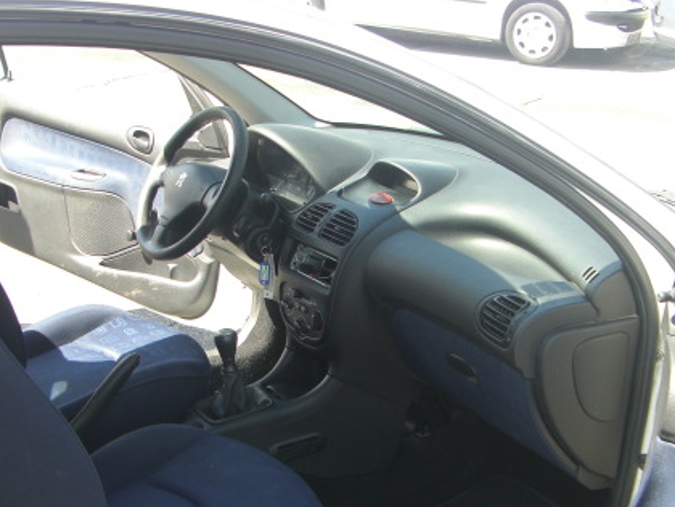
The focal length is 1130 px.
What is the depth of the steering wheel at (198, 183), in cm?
243.2
